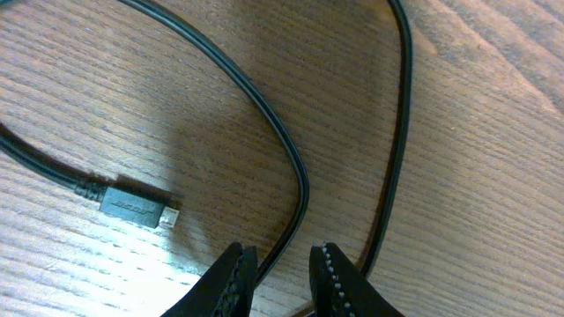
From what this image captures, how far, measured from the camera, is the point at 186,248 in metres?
0.116

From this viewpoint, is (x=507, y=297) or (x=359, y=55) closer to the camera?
(x=359, y=55)

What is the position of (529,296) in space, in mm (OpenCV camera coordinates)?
(125, 70, 145)

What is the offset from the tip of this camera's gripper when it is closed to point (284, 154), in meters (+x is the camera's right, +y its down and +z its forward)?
(0.001, -0.035, 0.023)

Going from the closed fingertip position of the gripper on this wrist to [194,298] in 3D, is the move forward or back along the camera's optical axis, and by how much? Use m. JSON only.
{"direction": "back", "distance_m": 0.035}

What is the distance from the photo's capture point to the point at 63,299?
4.34 inches

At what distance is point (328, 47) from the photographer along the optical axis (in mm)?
117

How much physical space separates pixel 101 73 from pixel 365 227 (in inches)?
4.83

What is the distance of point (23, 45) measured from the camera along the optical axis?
100 mm

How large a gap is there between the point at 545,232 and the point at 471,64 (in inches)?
3.68

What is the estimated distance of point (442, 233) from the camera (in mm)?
133

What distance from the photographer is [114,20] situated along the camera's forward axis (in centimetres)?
10.4

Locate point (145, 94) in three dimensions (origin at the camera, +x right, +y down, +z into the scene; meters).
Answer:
(-0.052, -0.024, 0.108)

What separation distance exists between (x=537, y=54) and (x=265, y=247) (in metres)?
0.153

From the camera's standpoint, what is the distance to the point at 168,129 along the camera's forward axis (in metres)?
0.110

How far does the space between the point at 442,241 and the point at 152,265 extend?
129 millimetres

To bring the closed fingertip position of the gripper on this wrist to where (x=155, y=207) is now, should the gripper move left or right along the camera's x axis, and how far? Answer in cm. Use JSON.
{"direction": "left", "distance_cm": 4.7}

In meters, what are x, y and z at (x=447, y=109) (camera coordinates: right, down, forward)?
(0.073, -0.022, 0.128)

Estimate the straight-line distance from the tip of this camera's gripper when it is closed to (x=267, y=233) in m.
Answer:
0.026

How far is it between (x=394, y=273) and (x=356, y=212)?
35 mm

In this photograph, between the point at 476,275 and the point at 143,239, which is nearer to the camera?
the point at 143,239

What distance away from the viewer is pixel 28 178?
10.5 cm

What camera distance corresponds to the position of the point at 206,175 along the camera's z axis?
114 mm

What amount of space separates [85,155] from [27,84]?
0.102ft

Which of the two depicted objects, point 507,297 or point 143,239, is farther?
point 507,297
